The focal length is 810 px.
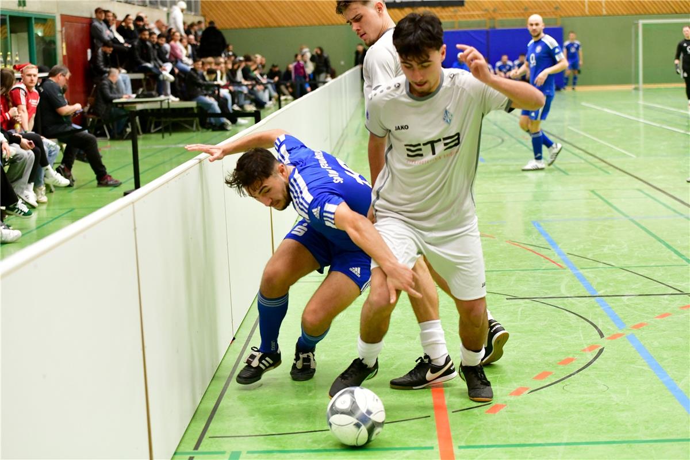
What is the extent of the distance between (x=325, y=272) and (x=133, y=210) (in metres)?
4.06

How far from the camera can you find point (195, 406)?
4.12 meters

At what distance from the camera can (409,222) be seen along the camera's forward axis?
3967mm

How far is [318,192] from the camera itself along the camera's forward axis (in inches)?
156

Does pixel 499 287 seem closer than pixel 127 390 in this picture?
No

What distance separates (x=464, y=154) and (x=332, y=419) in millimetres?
1393

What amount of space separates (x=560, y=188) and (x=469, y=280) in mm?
7032

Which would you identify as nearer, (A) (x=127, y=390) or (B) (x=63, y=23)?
(A) (x=127, y=390)

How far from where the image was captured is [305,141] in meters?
9.65

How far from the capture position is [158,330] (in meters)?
3.42

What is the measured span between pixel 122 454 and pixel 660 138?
14574 mm

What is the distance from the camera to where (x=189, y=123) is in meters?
19.9

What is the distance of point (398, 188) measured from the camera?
13.2 feet

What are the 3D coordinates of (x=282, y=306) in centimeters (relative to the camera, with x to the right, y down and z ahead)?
(-35, 42, 450)

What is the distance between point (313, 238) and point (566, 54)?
3115 cm

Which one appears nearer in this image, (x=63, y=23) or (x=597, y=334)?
(x=597, y=334)

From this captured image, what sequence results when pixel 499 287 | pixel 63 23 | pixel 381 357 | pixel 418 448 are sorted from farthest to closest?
1. pixel 63 23
2. pixel 499 287
3. pixel 381 357
4. pixel 418 448

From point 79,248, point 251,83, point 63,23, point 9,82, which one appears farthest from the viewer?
point 251,83

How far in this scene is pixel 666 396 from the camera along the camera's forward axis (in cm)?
416

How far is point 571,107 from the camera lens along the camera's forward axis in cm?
2378

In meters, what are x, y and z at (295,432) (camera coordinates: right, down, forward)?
(-0.24, 0.97, 3.88)

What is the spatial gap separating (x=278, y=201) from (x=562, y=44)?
33.1m

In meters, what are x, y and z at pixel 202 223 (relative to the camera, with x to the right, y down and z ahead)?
(-0.77, -0.04, 4.34)
